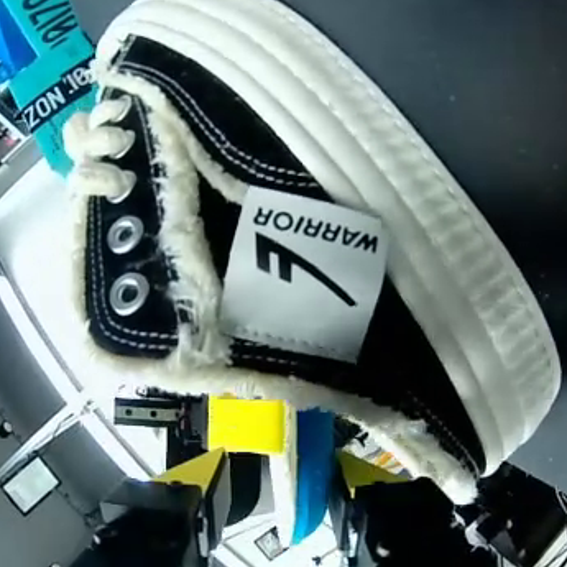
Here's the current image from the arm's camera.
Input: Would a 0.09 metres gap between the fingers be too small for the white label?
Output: nope
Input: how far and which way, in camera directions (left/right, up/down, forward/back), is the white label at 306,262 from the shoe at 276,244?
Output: right by 0.007 metres / down by 0.004 metres / forward by 0.000 metres
